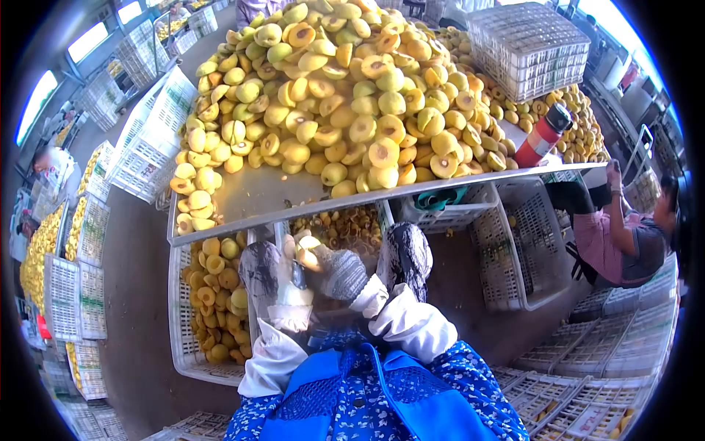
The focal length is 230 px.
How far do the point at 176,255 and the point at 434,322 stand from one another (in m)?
0.82

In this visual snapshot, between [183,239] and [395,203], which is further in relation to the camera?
[395,203]

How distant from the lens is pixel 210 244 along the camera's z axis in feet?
2.02

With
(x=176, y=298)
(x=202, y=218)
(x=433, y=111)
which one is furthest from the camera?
(x=176, y=298)

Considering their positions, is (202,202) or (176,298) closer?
(202,202)

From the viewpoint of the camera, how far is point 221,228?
448 millimetres

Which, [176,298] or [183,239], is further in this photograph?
[176,298]

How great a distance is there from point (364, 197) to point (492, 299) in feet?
2.35

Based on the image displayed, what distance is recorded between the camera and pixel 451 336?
0.31m

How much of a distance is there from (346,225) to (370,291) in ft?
1.43

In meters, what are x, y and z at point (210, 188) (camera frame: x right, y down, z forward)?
(-0.384, -0.109, 0.528)

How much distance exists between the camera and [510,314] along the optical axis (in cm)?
75.8

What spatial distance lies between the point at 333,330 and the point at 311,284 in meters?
0.20

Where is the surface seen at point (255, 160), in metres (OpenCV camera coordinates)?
(-0.257, -0.184, 0.556)

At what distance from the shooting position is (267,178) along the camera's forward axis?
570 mm

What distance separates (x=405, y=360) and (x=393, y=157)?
384mm

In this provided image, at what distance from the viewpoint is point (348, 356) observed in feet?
0.96

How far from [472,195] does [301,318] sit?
0.81 m

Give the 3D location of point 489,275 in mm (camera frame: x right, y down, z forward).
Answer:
(578, 194, 798)

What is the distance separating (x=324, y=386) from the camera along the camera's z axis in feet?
0.73

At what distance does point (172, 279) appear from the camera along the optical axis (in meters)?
0.58

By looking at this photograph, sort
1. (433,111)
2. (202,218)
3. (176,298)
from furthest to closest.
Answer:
(176,298)
(202,218)
(433,111)

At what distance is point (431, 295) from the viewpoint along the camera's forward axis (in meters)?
0.83
